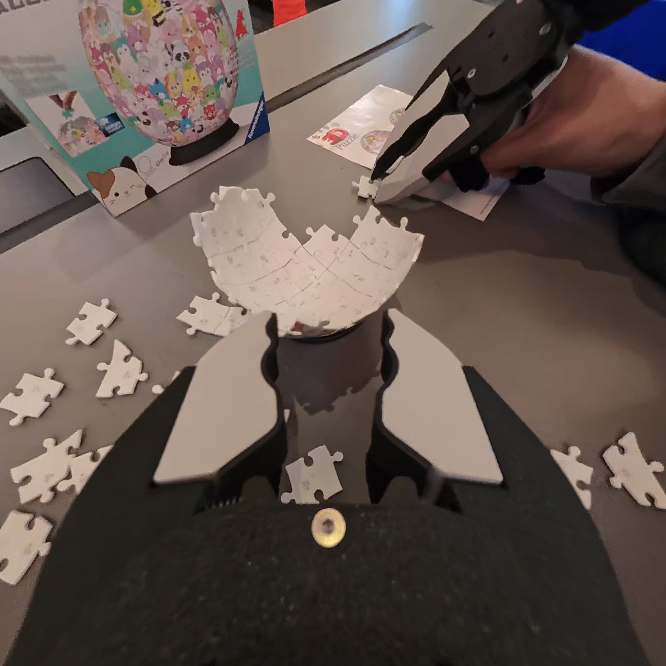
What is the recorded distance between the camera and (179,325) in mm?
212

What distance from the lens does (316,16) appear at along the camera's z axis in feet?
1.491

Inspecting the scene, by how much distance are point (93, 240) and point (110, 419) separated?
169 millimetres

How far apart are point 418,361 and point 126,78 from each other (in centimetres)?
29.2

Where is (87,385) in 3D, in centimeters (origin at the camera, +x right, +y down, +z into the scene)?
(-16.8, 3.6, 19.1)

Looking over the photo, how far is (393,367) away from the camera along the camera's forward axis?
0.095 meters

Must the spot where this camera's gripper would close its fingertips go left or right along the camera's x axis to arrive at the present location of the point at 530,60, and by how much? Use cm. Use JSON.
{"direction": "right", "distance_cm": 11.6}

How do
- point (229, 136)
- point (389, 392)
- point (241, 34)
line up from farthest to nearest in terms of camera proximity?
point (229, 136)
point (241, 34)
point (389, 392)

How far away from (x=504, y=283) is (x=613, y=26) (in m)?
0.244

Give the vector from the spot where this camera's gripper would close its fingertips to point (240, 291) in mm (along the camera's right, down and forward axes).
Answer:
(-56, -16, 30)

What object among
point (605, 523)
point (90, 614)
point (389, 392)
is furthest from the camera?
point (605, 523)

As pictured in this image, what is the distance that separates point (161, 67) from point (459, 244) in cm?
27.8

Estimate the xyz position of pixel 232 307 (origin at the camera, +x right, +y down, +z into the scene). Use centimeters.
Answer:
(-7.7, -2.0, 21.5)

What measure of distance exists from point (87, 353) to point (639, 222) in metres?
0.450

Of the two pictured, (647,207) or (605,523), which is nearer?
(605,523)

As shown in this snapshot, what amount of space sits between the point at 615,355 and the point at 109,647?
0.284 meters

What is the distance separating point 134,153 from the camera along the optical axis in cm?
24.0

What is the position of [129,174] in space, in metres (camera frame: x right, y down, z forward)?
(-0.179, -0.140, 0.246)

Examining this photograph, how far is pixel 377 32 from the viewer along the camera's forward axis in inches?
16.88

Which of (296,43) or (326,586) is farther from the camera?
(296,43)

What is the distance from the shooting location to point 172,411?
75mm

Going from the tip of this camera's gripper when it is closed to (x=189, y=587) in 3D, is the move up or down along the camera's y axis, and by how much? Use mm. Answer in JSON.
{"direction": "down", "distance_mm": 48}

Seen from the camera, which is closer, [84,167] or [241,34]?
[84,167]

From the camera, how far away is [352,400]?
0.186 meters

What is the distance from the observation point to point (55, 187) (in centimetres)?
27.9

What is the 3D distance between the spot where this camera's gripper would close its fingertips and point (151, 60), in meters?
0.248

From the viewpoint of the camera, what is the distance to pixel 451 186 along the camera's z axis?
273mm
